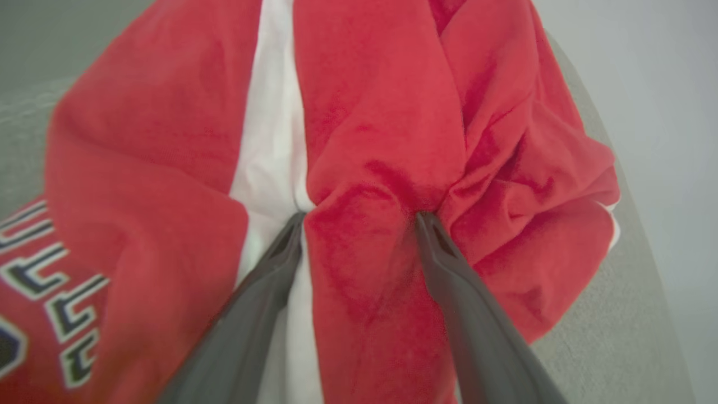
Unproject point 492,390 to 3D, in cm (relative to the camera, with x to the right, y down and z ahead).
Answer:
(2.8, 3.7, 5.4)

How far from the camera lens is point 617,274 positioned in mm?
160

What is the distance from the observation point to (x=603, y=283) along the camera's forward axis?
0.151 m

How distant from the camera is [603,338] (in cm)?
14.4

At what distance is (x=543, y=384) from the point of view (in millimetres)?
53

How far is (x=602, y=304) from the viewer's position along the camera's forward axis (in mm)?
148

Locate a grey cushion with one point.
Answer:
(617,314)

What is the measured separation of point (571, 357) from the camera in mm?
128

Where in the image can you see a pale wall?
[673,112]

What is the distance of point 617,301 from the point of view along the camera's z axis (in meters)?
0.156

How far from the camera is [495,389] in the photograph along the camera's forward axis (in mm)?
54

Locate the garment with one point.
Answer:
(382,112)
